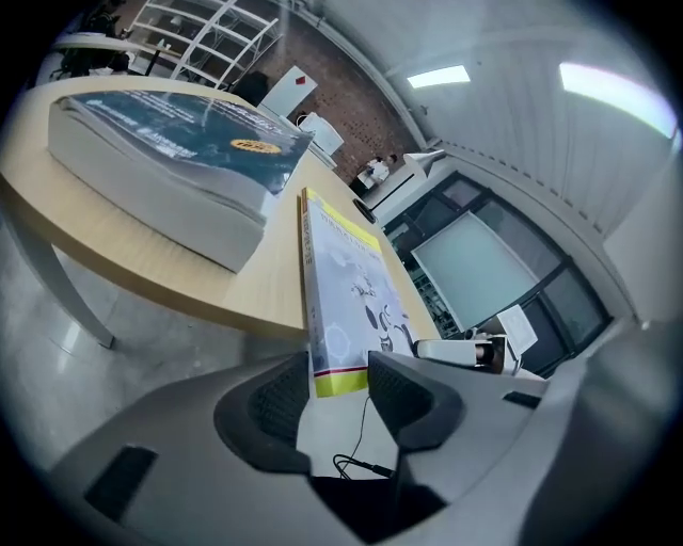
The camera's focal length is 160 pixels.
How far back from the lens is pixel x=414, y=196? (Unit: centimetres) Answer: about 297.4 centimetres
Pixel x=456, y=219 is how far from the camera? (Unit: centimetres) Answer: about 235.7 centimetres
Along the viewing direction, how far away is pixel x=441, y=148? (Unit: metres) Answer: about 2.628 metres
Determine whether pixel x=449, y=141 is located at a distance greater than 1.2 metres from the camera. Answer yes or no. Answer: yes
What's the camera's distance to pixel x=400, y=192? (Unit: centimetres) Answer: about 310.5 centimetres
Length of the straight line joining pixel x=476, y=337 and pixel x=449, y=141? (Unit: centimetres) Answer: about 413.2 centimetres
